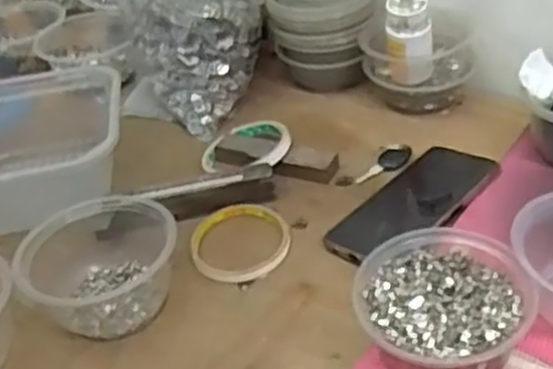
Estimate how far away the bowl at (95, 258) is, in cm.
57.6
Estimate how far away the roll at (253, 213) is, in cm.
63.4
